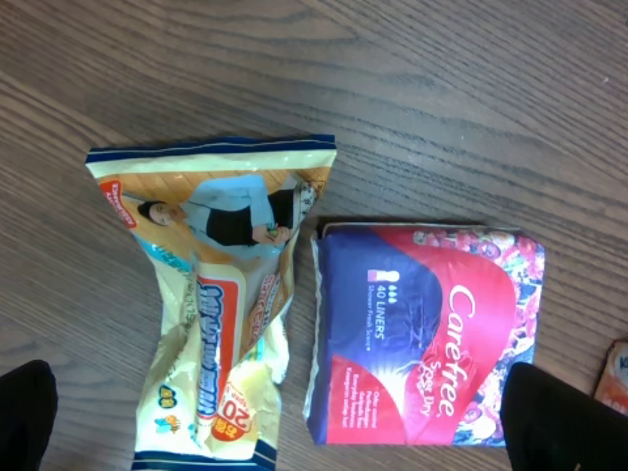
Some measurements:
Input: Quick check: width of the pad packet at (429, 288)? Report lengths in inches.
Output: About 5 inches.
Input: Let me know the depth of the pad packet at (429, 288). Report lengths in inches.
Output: About 9 inches.
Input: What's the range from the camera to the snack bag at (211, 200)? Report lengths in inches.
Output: About 9 inches.
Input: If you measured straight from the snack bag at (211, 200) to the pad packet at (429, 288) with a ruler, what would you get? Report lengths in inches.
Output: About 5 inches.
